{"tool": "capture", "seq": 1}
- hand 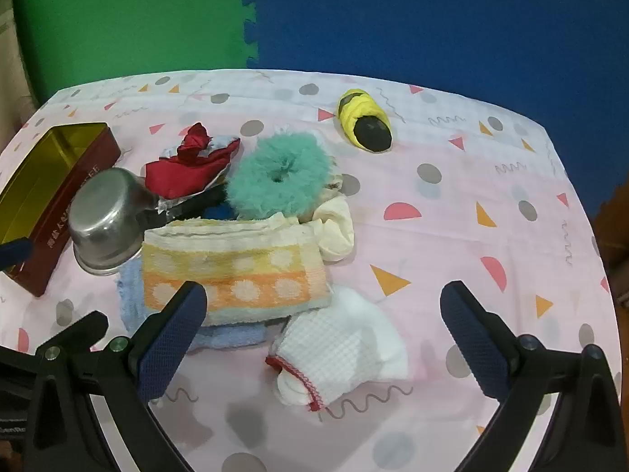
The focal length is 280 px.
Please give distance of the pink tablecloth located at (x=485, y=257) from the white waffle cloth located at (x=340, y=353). 173 millimeters
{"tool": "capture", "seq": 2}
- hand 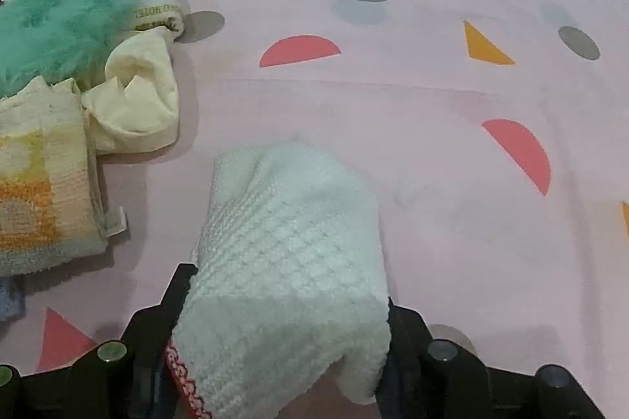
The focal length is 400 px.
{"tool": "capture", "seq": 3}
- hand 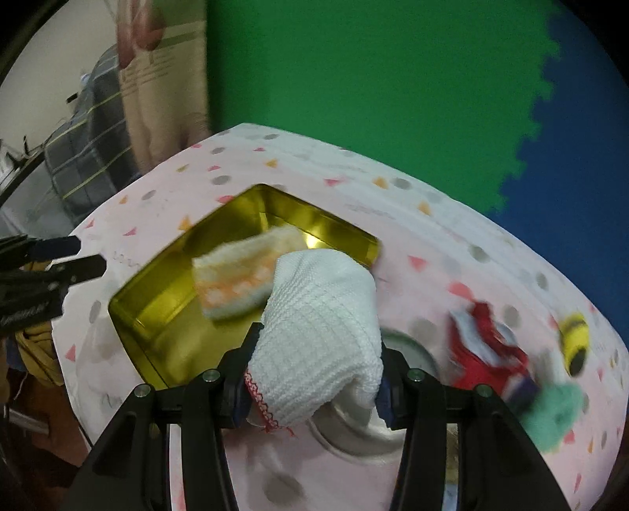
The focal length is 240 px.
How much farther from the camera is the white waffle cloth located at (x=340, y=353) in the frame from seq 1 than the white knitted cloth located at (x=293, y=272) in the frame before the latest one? 71 millimeters
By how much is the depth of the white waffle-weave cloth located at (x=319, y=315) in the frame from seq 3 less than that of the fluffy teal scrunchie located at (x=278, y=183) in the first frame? 122 millimeters
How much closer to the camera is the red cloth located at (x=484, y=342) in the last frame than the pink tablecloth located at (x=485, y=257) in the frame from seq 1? 64 millimeters
